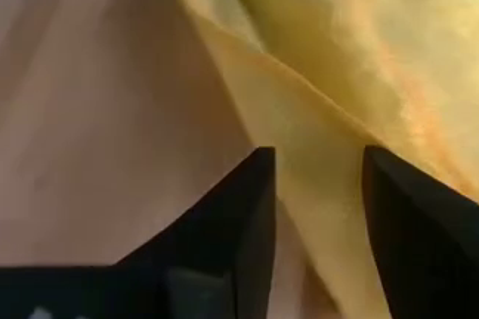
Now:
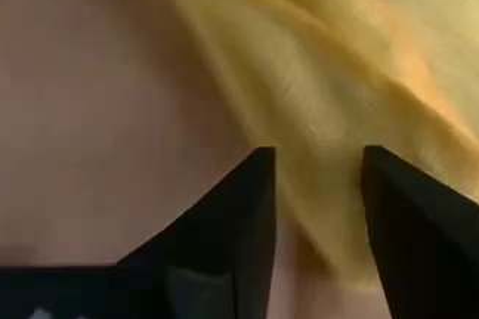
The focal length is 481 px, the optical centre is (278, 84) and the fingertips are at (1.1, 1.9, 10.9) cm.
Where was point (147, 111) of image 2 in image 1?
[174, 158]
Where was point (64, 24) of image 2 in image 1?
[105, 72]
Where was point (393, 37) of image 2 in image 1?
[403, 93]
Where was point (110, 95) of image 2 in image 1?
[141, 141]
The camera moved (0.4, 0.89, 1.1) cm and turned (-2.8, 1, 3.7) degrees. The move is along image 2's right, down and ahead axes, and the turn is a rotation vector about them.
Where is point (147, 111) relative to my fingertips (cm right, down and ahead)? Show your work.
In image 1: (174, 158)
Lens distortion: small
Corrected for the turn = (174, 158) rotated by (2.8, -1, -3.7) degrees = (170, 141)
Shift in y = 141 - 111 = 30 px
Pixels from centre = 141 - 84 = 57 px
Depth = (focal length * move down - pixels from centre * move ahead) / shift = (481 * 0.89 - 57 * 1.1) / 30 = (428.09 - 62.7) / 30 = 365.39 / 30 = 12.2 cm
Right of the camera = (x - centre x) * depth / focal length = (147 - 278) * 12.2 / 481 = -3.3 cm
Down from the camera = (y - centre y) * depth / focal length = (111 - 84) * 12.2 / 481 = 0.7 cm
From the fingertips = (right, down, depth) - fingertips = (-3.3, 0.7, 12.2) - (1.1, 1.9, 10.9) = (-4.4, -1.2, 1.3) cm
Between the fingers? no
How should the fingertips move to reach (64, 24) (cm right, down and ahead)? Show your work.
In image 1: (105, 72)
Lens distortion: small
Corrected for the turn = (105, 72) rotated by (2.8, -1, -3.7) degrees = (94, 60)
Shift in y = 60 - 24 = 36 px
Pixels from centre = 60 - 84 = -24 px
Depth = (focal length * move down - pixels from centre * move ahead) / shift = (481 * 0.89 - (-24) * 1.1) / 36 = (428.09 - (-26.4)) / 36 = 454.49 / 36 = 12.6 cm
Right of the camera = (x - centre x) * depth / focal length = (64 - 278) * 12.6 / 481 = -5.6 cm
Down from the camera = (y - centre y) * depth / focal length = (24 - 84) * 12.6 / 481 = -1.6 cm
From the fingertips = (right, down, depth) - fingertips = (-5.6, -1.6, 12.6) - (1.1, 1.9, 10.9) = (-6.7, -3.5, 1.7) cm
Between the fingers? no
